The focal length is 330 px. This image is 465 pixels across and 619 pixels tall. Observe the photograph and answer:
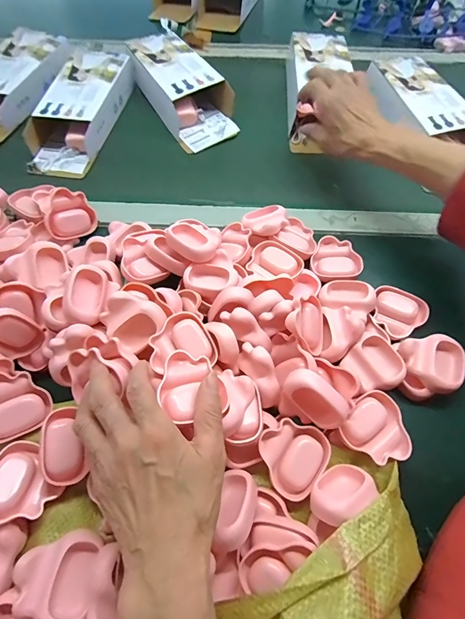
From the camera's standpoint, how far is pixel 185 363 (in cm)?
29.3

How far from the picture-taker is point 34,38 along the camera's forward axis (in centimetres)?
59.4

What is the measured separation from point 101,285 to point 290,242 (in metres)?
0.232

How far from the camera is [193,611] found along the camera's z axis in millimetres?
189

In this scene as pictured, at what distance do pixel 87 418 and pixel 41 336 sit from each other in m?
0.147

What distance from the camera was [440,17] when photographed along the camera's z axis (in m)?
0.653

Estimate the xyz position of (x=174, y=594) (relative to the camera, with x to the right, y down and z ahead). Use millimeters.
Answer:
(-33, 162, 188)

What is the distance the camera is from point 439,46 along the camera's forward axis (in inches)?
25.55

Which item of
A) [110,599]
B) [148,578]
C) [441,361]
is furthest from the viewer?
[441,361]

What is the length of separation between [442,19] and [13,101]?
81.0 centimetres

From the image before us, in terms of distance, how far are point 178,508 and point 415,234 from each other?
429mm

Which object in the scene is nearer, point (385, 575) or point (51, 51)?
point (385, 575)

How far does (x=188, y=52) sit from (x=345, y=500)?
685 millimetres

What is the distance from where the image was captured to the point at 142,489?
0.221 m

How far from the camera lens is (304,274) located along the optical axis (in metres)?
0.403

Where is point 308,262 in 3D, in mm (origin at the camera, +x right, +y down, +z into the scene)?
(97, -60, 421)

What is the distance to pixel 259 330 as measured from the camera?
1.090ft

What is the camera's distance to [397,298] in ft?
1.286

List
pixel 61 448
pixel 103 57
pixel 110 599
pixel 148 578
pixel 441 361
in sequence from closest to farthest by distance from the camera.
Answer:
pixel 148 578
pixel 110 599
pixel 61 448
pixel 441 361
pixel 103 57

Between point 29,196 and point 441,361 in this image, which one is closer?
point 441,361

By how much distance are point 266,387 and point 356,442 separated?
0.316 ft

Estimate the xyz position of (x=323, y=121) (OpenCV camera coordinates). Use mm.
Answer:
(123, -255, 448)

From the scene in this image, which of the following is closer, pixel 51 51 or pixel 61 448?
pixel 61 448
